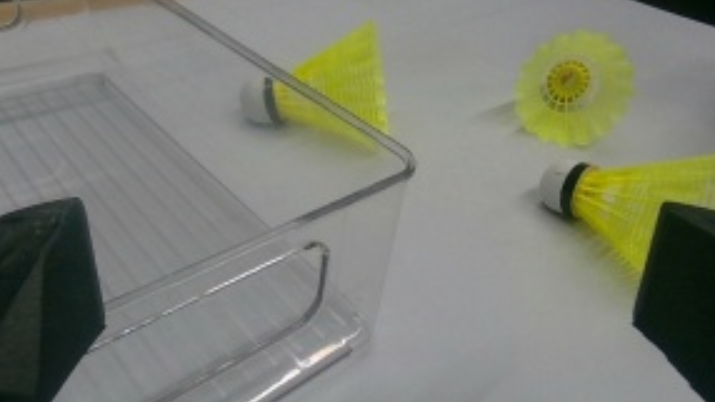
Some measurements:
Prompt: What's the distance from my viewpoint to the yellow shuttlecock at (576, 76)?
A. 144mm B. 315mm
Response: B

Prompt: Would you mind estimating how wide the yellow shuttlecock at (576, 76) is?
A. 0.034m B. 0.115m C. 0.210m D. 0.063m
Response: D

